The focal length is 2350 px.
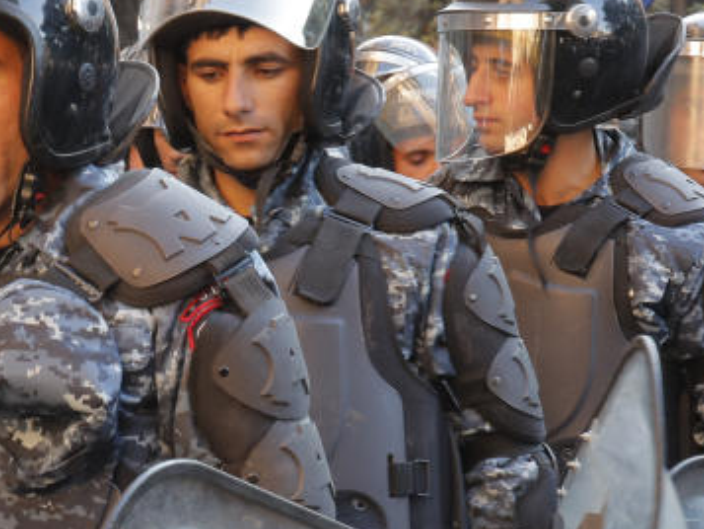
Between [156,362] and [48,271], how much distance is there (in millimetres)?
170

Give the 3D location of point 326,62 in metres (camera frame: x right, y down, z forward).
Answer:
(-0.04, -0.34, 3.94)

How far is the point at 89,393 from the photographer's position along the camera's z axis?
263 cm

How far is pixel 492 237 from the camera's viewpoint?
4.82 metres

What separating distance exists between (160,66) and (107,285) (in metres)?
1.36

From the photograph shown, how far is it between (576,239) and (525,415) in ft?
3.35

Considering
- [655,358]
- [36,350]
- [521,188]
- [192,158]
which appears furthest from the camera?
[521,188]

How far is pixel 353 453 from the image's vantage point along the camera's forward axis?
11.9ft

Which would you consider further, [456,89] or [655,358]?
[456,89]

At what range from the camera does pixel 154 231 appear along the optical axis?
277 centimetres

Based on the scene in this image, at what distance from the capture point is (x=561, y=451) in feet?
14.8

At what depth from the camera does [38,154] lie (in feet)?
9.33

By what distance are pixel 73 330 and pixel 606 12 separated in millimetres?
2513

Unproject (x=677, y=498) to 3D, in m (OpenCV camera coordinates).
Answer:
(0.52, 0.37, 3.80)

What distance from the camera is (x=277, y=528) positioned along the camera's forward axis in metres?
2.58

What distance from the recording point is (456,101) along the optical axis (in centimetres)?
492

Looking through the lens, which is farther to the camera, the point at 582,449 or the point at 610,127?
the point at 610,127

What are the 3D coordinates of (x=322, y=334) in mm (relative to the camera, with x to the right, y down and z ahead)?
(-46, 109, 3687)

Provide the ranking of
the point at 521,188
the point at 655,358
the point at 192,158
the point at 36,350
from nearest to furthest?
the point at 36,350
the point at 655,358
the point at 192,158
the point at 521,188

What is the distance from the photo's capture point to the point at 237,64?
155 inches

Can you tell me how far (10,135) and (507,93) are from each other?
2.11 metres

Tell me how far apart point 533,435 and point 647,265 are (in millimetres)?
994

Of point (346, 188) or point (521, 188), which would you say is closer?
point (346, 188)
